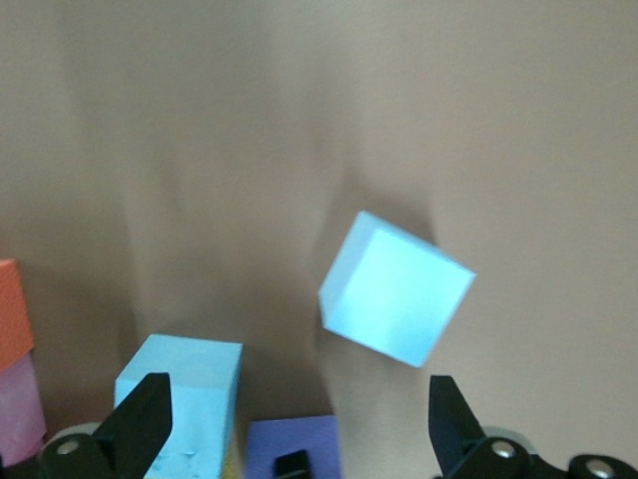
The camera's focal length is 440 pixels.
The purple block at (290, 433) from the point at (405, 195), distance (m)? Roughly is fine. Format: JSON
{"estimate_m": 0.17}
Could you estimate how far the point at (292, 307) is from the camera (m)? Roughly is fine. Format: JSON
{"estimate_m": 0.29}
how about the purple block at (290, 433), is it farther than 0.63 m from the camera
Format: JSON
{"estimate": false}
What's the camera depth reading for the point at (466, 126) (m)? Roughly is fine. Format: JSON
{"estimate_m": 0.28}
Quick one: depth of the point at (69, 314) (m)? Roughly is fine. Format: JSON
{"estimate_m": 0.29}
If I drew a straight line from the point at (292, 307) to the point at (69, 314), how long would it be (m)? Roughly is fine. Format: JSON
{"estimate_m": 0.14}
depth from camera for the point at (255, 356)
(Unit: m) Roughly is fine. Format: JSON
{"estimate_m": 0.30}
